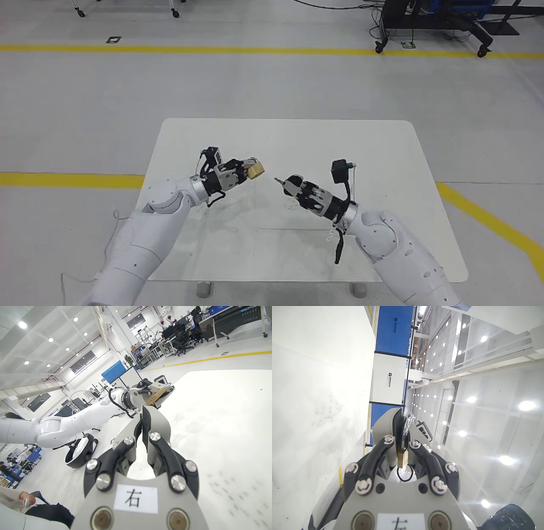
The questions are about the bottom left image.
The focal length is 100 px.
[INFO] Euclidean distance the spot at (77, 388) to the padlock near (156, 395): 6.73 m
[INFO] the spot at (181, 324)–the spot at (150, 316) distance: 2.94 m
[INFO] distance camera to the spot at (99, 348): 5.86 m
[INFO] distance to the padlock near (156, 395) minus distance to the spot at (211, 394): -0.17 m
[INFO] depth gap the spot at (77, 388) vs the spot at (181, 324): 2.14 m
